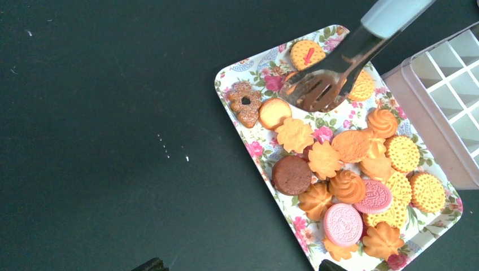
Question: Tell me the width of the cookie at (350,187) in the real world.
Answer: ~1.4 in.

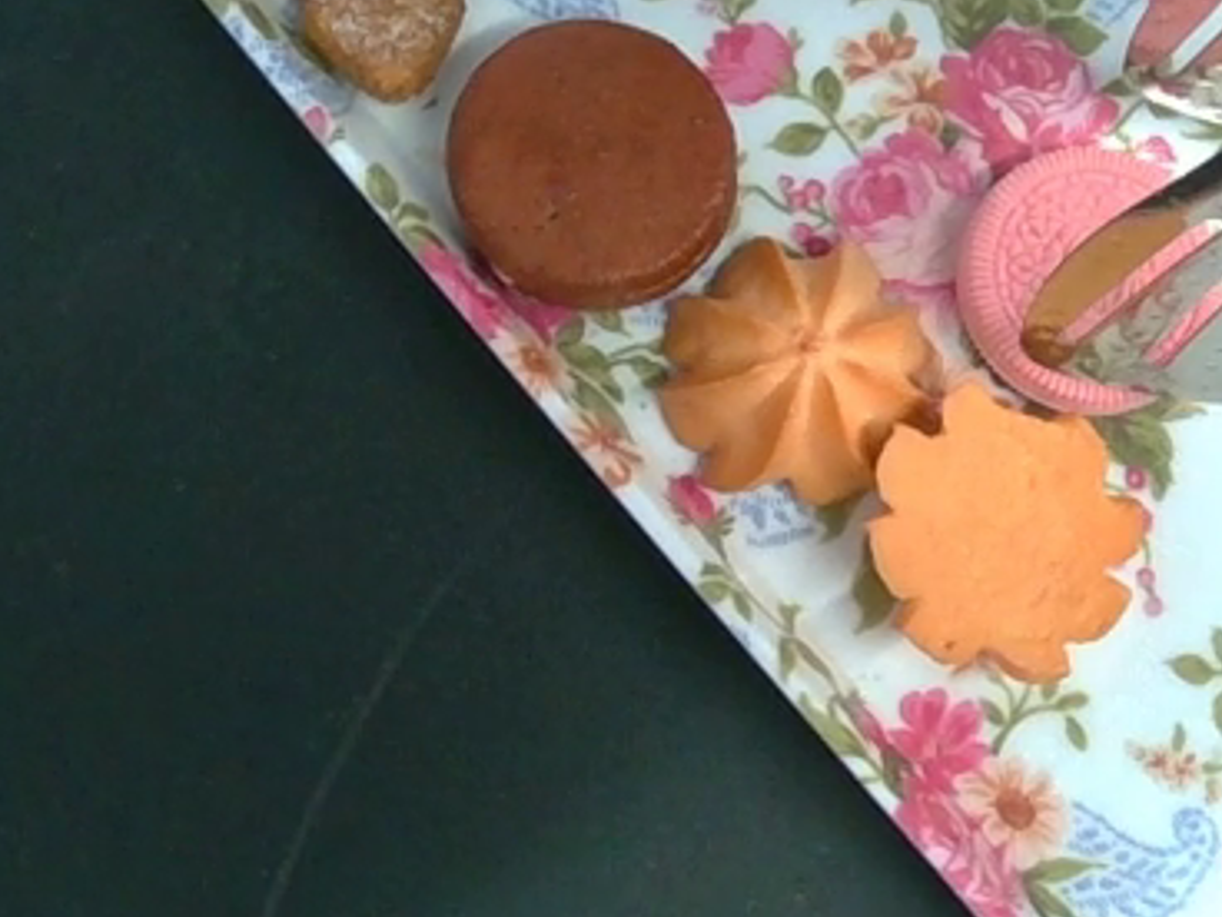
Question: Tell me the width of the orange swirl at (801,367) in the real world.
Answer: ~1.6 in.

